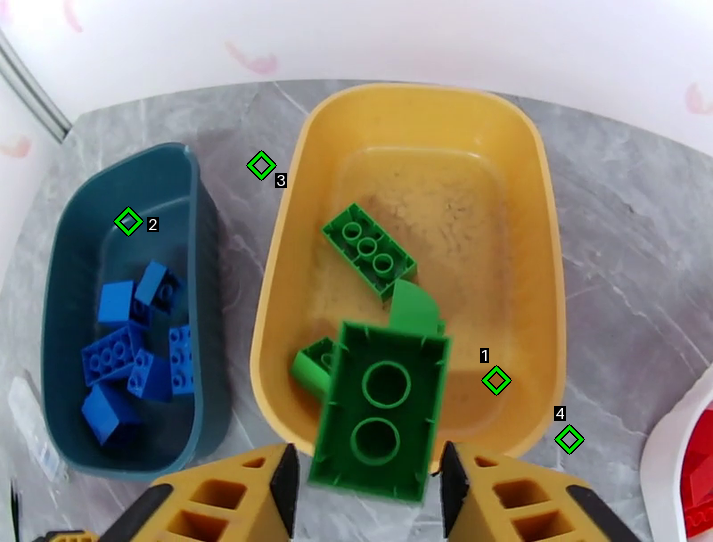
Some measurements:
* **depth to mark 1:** 8.9 in
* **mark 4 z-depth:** 8.2 in
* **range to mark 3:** 12.4 in
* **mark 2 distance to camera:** 11.9 in
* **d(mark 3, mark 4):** 13.0 in
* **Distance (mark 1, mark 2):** 13.4 in
